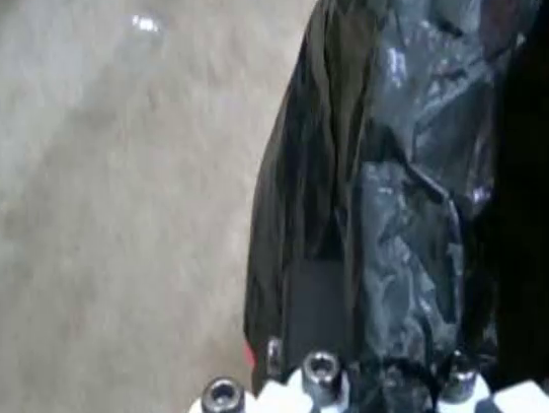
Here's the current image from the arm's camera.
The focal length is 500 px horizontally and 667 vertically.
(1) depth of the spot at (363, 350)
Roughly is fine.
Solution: Close to 9 cm.
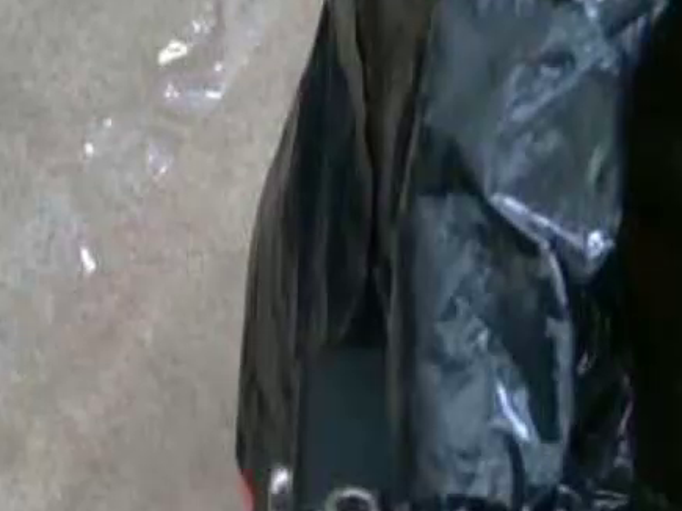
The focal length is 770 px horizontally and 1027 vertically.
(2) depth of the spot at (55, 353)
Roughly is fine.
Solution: Close to 48 cm.
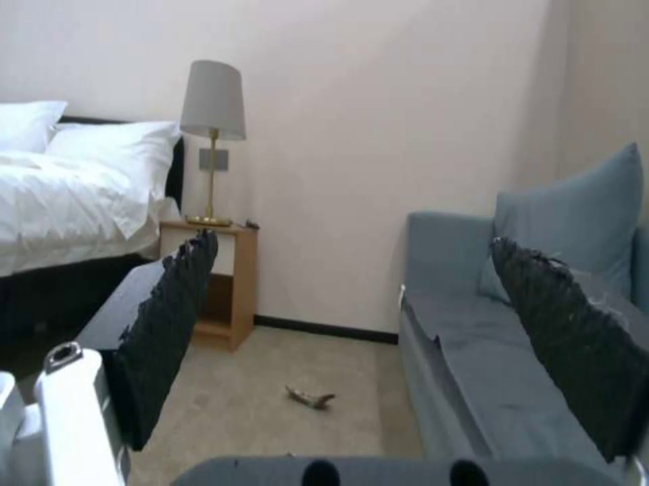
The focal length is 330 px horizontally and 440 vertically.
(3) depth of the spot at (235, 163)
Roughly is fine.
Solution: Close to 193 cm.
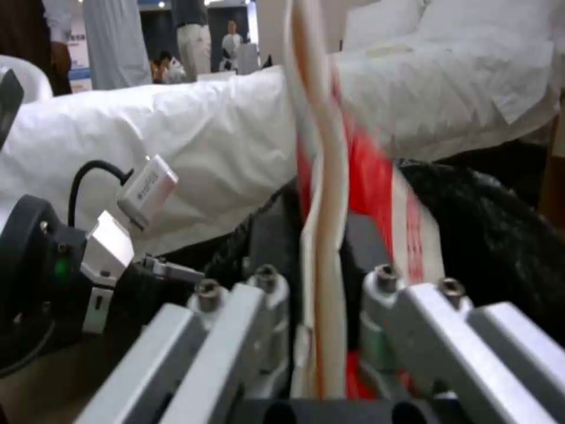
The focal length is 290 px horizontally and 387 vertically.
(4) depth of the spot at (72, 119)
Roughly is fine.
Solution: Close to 51 cm.
